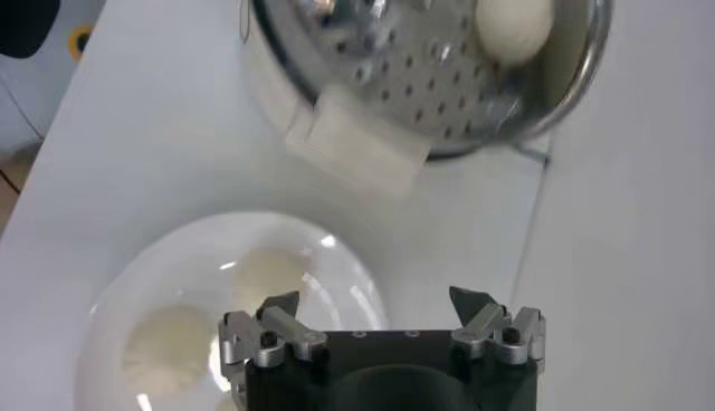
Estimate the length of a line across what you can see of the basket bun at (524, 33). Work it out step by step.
Physical size ≈ 6.0 cm
Edge pixels: (478, 33), (549, 33)
Size in the image = 549 − 478 = 71 px
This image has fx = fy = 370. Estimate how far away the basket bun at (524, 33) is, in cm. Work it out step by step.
Depth = focal length × physical size ÷ size in the image = 370 × 6.0 ÷ 71 = 31.3 cm
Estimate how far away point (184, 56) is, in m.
0.378
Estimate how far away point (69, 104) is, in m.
0.342
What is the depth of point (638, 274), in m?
0.540
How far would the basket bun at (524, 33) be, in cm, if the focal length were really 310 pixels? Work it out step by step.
Depth = focal length × physical size ÷ size in the image = 310 × 6.0 ÷ 71 = 26.2 cm
